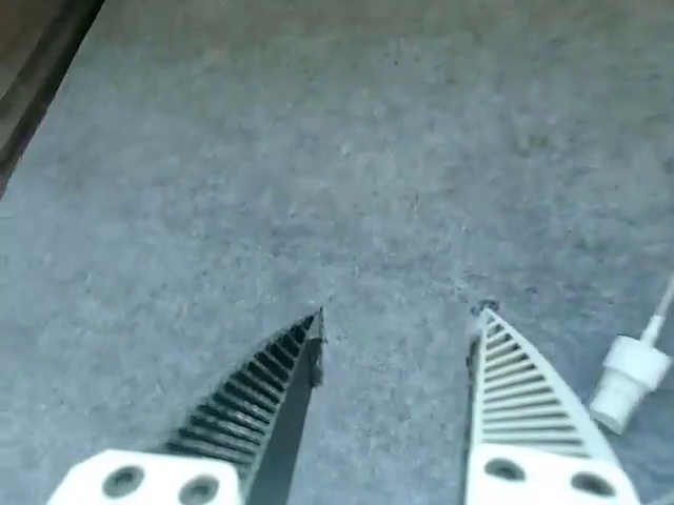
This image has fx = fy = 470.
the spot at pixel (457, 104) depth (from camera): 0.309 m
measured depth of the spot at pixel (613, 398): 0.214 m
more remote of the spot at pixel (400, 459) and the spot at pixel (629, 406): the spot at pixel (400, 459)
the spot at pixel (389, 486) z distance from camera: 0.245 m
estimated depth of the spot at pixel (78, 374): 0.325 m
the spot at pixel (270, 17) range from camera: 0.391 m
